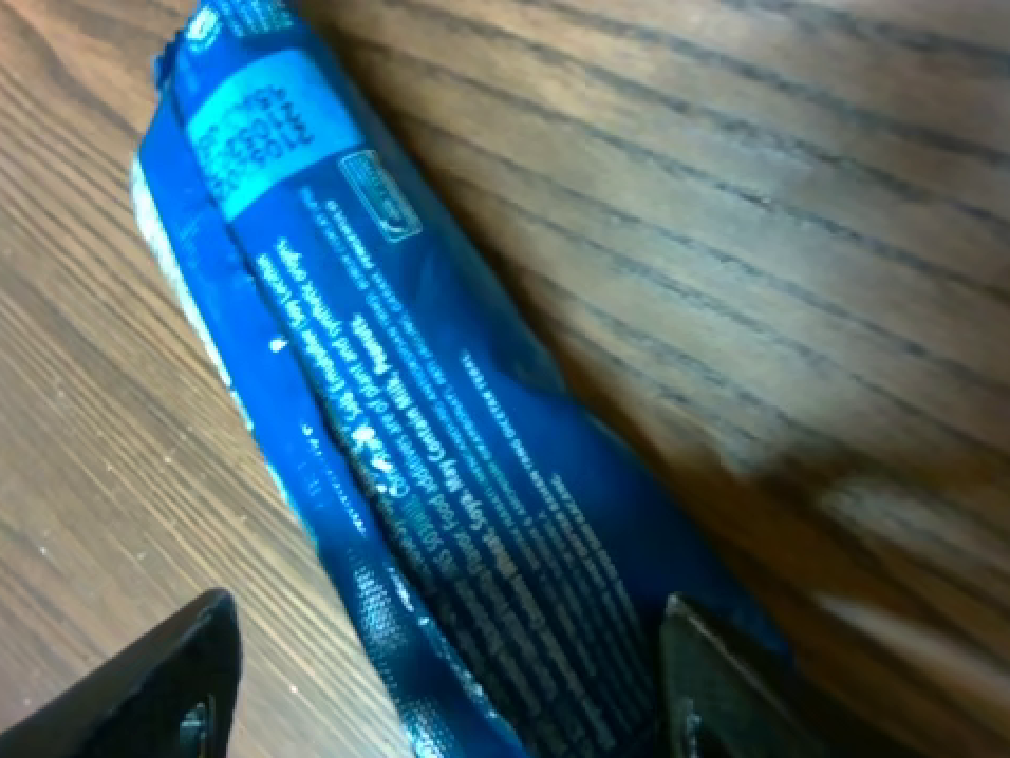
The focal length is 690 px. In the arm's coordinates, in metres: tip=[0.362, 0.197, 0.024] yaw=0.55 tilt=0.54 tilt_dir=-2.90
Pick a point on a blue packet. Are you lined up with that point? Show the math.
Blue packet: pixel (508, 545)
Spot straight below the gripper: (442, 628)
Gap right in the image ≈ 0.009 m
Gap up in the image ≈ 0.014 m
Image right, in the arm's axes = (cos(yaw), sin(yaw)) = (cos(0.55), sin(0.55)) = (0.853, 0.523)
Image up, in the arm's axes = (-sin(yaw), cos(yaw)) = (-0.523, 0.853)
Move = gap right × image right + gap up × image up = 0.009 × (0.853, 0.523) + 0.014 × (-0.523, 0.853) = (0.000, 0.017) m
Goal = tip + move = (0.362, 0.197) + (0.000, 0.017) = (0.362, 0.214) m
Distance to move = √(0.000² + 0.017²) = 0.017 m
Lined up (within 0.02 m)? 0.017 < 0.02, so yes
